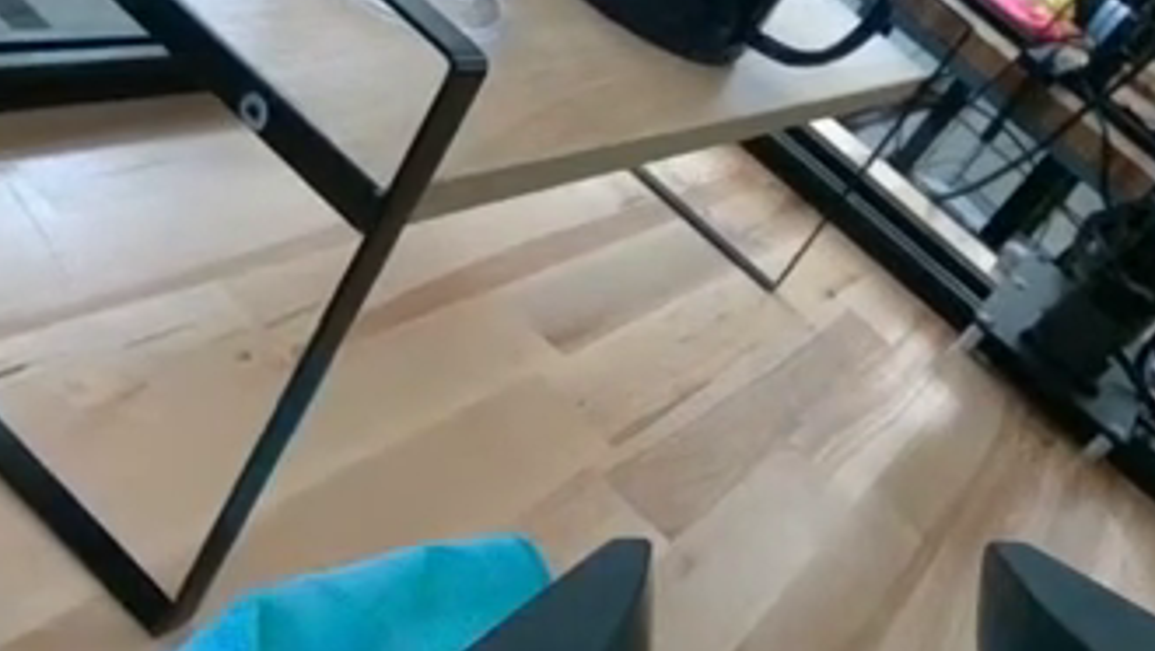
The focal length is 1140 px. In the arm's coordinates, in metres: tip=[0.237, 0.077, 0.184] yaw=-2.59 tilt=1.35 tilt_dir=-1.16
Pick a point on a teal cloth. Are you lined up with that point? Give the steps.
Teal cloth: pixel (330, 638)
Going straight down, the gripper lands: below the picture
Gap right in the picture ≈ -0.025 m
Gap up in the picture ≈ 0.129 m
Picture right, in the arm's axes = (cos(yaw), sin(yaw)) = (cos(-2.59), sin(-2.59)) = (-0.852, -0.524)
Picture up, in the arm's axes = (-sin(yaw), cos(yaw)) = (0.524, -0.852)
Move = gap right × picture right + gap up × picture up = -0.025 × (-0.852, -0.524) + 0.129 × (0.524, -0.852) = (0.089, -0.097) m
New position = tip + move = (0.237, 0.077) + (0.089, -0.097) = (0.326, -0.020) m
Length of the move = √(0.089² + (-0.097)²) = 0.132 m
Lined up (within 0.02 m)? 0.132 ≥ 0.02, so no
